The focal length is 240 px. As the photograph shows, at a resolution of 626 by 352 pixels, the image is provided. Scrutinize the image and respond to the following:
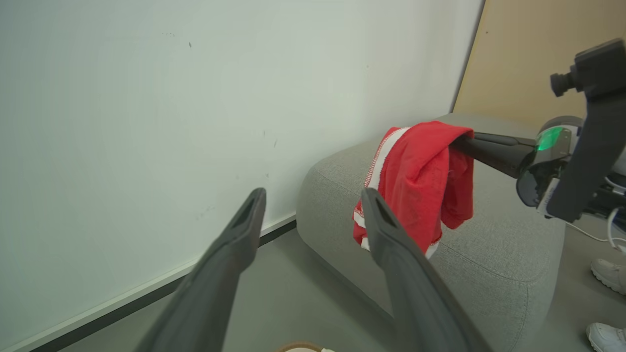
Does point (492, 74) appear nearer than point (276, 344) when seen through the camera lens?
No

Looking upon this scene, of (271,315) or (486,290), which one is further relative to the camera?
(271,315)

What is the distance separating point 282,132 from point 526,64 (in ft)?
3.84

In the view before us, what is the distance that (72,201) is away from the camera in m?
0.41

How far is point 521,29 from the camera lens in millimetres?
1050

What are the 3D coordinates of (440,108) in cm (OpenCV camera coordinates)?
(74.7, -39.1, 139.3)

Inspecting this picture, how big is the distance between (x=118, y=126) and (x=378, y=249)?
0.51 m

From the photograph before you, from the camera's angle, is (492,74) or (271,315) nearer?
(271,315)

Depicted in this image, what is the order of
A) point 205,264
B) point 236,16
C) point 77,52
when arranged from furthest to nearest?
1. point 236,16
2. point 77,52
3. point 205,264

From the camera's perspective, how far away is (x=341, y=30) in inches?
27.18

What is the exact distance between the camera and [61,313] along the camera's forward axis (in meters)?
0.45

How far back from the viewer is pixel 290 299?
631mm

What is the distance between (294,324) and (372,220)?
0.60 metres

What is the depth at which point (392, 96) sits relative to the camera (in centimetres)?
99.6

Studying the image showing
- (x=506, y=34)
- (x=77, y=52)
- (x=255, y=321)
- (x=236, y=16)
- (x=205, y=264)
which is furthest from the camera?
(x=506, y=34)

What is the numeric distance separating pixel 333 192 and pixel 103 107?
468 mm

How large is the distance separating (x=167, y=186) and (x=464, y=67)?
1.58 metres

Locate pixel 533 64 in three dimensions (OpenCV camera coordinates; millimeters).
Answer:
(967, -493, 1014)

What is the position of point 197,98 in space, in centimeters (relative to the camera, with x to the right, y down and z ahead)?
(-23.8, -16.2, 50.0)

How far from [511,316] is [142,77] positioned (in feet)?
2.43

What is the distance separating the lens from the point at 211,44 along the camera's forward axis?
481mm

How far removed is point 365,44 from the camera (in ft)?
2.54

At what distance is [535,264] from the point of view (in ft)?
1.23
